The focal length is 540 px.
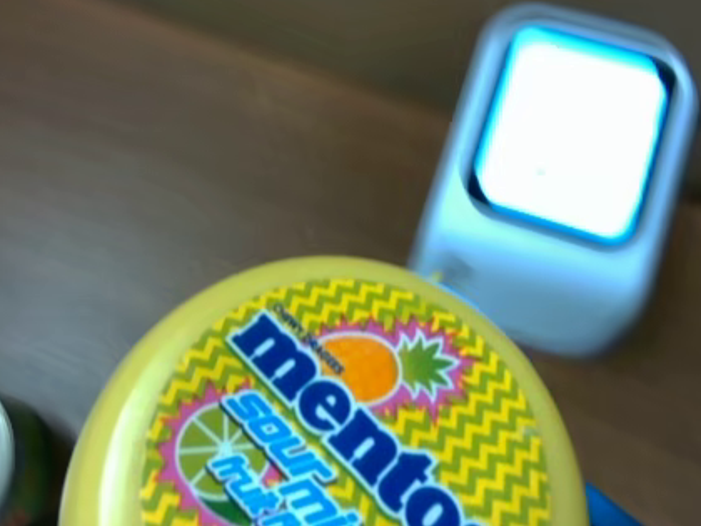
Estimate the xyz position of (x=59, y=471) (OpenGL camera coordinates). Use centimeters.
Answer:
(-12.5, -8.9, -22.8)

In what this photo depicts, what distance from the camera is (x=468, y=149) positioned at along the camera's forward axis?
0.22 meters

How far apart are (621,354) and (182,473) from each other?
250 mm

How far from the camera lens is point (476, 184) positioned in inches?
8.67

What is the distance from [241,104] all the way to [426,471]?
0.29 meters

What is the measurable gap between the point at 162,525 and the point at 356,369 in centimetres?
2.9

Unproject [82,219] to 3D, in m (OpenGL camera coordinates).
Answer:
(-0.142, 0.023, -0.283)

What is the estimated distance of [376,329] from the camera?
0.07 meters

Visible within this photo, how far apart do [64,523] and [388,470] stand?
0.04 metres

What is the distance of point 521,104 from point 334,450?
19.5cm

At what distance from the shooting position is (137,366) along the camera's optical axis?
7.0cm

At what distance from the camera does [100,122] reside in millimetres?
311

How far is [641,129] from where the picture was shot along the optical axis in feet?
0.72

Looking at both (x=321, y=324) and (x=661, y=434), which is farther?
(x=661, y=434)

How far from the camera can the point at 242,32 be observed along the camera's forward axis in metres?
0.35

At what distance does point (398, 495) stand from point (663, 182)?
0.20 m

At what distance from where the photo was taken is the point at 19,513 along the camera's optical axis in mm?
203

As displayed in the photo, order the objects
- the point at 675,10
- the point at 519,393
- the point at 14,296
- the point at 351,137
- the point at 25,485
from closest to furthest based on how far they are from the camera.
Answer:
the point at 519,393 → the point at 25,485 → the point at 675,10 → the point at 14,296 → the point at 351,137

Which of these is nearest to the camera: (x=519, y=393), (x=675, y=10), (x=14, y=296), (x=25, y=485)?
(x=519, y=393)

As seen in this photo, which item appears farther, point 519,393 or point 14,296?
point 14,296

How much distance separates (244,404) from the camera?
0.07 meters

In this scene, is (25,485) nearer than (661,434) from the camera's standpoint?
Yes

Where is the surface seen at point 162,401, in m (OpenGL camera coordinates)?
(-0.023, -0.017, -0.066)
